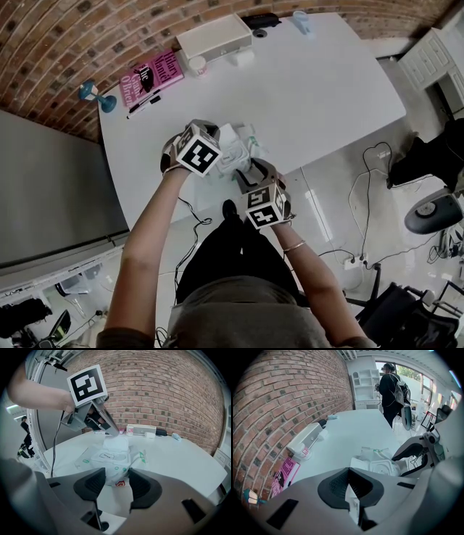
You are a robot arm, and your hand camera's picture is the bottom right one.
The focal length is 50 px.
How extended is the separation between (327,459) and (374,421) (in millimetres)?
406

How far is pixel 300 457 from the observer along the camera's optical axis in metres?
0.245

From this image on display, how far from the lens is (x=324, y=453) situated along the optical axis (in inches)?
9.50

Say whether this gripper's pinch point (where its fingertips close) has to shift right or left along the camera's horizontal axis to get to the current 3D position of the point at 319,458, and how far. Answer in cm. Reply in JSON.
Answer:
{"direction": "left", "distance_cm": 13.4}

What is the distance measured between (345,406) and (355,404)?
82.8 cm

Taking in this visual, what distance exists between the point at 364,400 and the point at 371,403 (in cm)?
24.1

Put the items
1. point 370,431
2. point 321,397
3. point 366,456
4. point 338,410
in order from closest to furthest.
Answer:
point 366,456 → point 370,431 → point 321,397 → point 338,410

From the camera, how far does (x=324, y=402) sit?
0.541 meters

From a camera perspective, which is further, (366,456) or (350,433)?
(350,433)

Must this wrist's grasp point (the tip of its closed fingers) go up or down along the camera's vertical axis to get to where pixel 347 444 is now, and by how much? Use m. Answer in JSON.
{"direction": "up", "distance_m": 0.037}

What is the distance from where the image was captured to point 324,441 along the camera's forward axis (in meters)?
0.303

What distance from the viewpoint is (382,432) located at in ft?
0.893

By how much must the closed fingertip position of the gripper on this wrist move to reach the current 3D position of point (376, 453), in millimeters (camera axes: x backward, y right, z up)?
(-39, 77, 18)

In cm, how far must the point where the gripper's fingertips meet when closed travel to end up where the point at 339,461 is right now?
10.1

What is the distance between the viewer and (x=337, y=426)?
0.416 metres

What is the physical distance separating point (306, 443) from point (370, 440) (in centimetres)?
34.3

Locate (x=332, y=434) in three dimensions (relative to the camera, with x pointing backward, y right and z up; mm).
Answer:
(-341, -100, 41)

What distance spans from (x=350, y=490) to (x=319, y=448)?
23.7 cm

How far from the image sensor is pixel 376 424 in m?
0.343

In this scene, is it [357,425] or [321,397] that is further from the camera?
[321,397]

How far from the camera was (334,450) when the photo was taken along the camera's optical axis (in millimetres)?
245

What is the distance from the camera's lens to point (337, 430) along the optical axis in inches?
14.72

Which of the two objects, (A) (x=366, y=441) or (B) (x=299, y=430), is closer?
(A) (x=366, y=441)

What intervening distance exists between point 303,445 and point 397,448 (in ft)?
1.366

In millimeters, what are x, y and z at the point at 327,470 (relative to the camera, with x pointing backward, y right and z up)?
(-179, -74, -108)

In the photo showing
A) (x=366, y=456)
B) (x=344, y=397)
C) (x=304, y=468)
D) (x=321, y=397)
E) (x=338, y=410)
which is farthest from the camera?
(x=344, y=397)

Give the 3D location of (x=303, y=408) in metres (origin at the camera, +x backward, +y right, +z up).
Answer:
(-0.323, -0.355, 0.261)
